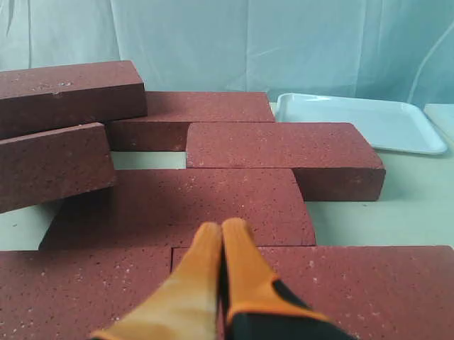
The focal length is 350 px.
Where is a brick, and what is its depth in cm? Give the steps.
Pixel: (336, 166)
Edge pixels: (186, 160), (381, 162)
Span in the image = sqrt((381 - 186)^2 + (162 - 160)^2) = 195 px
True span ≈ 23.1 cm
Depth = focal length * true span / span in the image = 350 * 23.1 / 195 = 41.5 cm
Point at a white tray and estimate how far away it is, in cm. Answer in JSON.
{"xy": [391, 125], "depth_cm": 61.1}
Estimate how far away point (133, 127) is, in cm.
49.6
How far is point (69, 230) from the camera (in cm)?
31.1
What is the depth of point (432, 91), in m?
0.710
